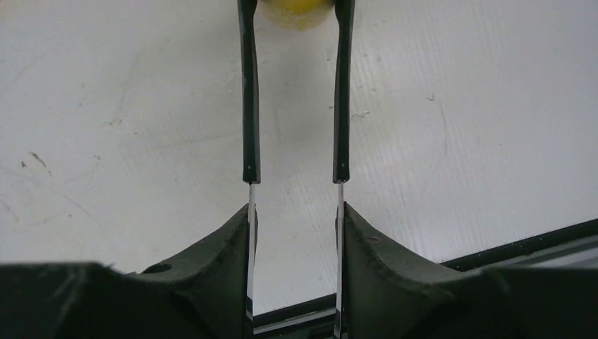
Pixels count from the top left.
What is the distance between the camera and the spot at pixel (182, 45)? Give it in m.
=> 0.240 metres.
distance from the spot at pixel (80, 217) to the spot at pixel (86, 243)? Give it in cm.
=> 2.9 centimetres.
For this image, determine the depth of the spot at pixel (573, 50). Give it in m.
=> 0.234 metres.
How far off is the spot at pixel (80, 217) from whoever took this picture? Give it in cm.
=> 29.5 centimetres.
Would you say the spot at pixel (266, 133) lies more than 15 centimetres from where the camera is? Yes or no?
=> Yes.
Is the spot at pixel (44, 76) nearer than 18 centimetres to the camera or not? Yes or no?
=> No.
